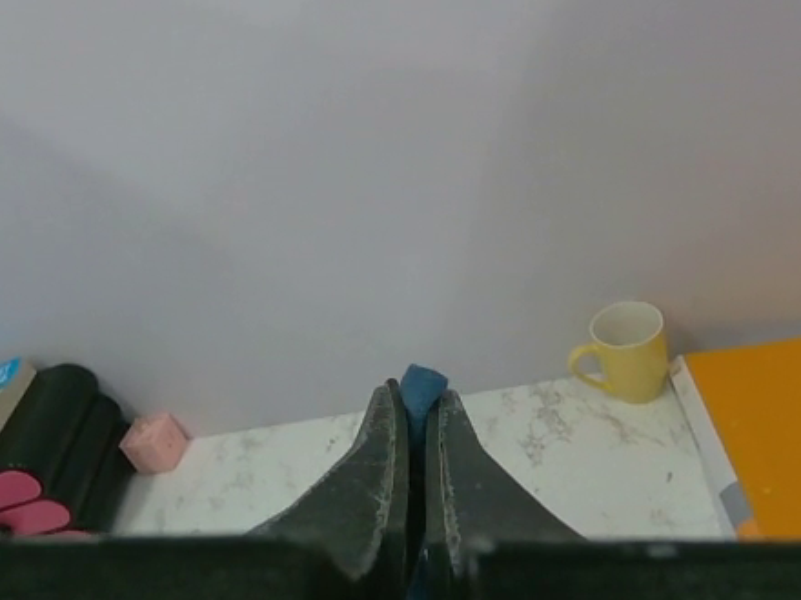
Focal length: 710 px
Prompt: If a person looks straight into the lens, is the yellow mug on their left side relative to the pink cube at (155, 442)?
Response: Yes.

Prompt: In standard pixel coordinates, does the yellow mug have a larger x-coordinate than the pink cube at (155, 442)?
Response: Yes.

